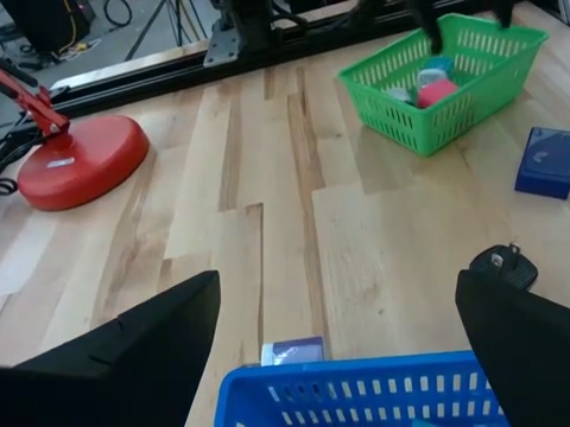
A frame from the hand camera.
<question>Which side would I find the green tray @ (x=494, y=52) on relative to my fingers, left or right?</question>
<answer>right</answer>
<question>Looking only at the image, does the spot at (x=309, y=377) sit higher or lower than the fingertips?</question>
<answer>lower</answer>
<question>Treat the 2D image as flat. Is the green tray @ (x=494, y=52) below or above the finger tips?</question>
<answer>above</answer>
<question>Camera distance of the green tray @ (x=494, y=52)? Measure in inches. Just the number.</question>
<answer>15</answer>
